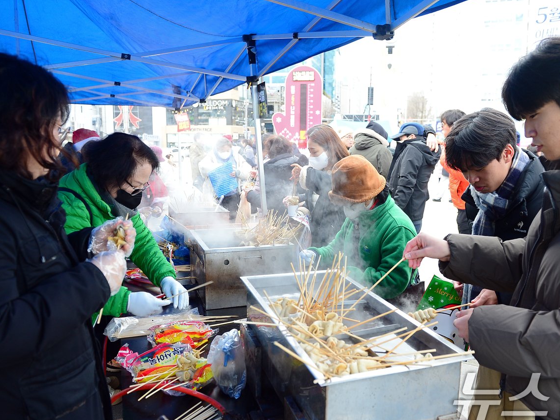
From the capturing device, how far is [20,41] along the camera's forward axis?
498 centimetres

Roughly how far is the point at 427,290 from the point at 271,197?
380cm

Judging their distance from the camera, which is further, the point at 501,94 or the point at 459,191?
the point at 459,191

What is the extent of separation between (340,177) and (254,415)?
4.87ft

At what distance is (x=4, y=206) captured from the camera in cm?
119

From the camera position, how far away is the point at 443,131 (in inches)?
211

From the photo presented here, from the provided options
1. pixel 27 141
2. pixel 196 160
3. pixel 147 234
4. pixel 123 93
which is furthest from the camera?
pixel 196 160

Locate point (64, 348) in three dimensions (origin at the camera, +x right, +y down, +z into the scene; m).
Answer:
(-0.64, 0.41, 1.27)

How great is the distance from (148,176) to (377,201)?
1.44 meters

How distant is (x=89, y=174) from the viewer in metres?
2.43

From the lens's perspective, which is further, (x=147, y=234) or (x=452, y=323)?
(x=147, y=234)

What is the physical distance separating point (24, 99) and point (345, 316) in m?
1.42

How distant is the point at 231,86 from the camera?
5868mm

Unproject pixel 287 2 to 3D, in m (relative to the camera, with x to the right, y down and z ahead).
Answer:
(0.05, -1.27, 2.54)

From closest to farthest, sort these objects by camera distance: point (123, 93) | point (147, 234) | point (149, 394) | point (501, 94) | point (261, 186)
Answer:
point (501, 94)
point (149, 394)
point (147, 234)
point (261, 186)
point (123, 93)

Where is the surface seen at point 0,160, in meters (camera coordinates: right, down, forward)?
(-0.76, -0.14, 1.18)

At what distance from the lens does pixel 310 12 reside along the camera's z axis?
2.60 meters

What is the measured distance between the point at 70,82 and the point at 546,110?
23.0ft

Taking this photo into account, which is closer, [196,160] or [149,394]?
[149,394]

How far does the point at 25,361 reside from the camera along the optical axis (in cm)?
119

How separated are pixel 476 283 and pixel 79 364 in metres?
1.63

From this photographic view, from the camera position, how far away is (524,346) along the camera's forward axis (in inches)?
45.9

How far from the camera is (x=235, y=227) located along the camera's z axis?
4.06 m
